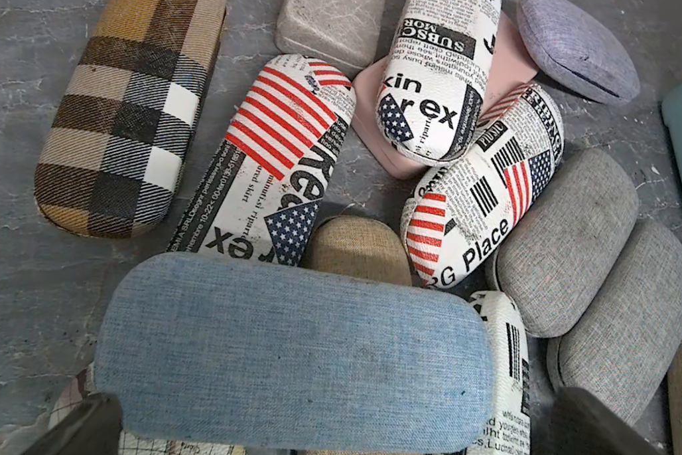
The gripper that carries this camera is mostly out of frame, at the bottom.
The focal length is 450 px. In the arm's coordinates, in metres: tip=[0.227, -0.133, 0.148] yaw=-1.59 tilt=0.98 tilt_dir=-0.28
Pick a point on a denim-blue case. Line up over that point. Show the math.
Denim-blue case: at (297, 351)
Spot straight below the gripper: (266, 418)
Offset right in the picture: about 0.010 m
Offset up in the picture: about 0.020 m
Picture right, in the arm's axes = (cos(yaw), sin(yaw)) = (cos(-1.59), sin(-1.59)) = (-0.019, -1.000)
Picture up, in the arm's axes = (-sin(yaw), cos(yaw)) = (1.000, -0.019)
Move = offset right * picture right + offset up * picture up = 0.010 * (-0.019, -1.000) + 0.020 * (1.000, -0.019) = (0.020, -0.010) m
New position = tip + move = (0.227, -0.133) + (0.020, -0.010) = (0.247, -0.143) m
Length of the move = sqrt(0.020^2 + (-0.010)^2) = 0.022 m
Lined up already (within 0.02 m)? 0.022 >= 0.02, so no
